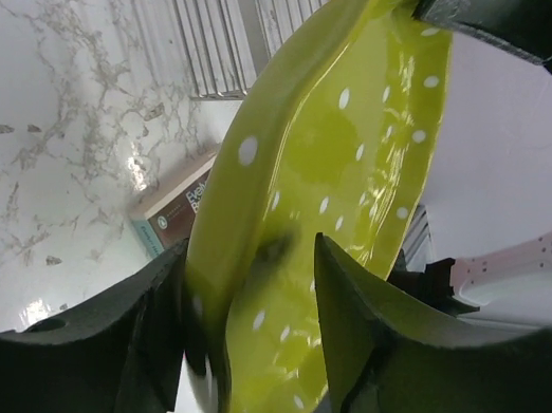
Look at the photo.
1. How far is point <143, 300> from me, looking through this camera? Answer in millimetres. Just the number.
86
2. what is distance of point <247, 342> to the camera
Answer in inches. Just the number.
5.8
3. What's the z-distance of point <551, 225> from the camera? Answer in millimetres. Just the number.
868
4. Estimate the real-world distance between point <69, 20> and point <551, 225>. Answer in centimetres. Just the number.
93.5
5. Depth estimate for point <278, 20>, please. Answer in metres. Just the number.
0.514
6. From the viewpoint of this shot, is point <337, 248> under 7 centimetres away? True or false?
False
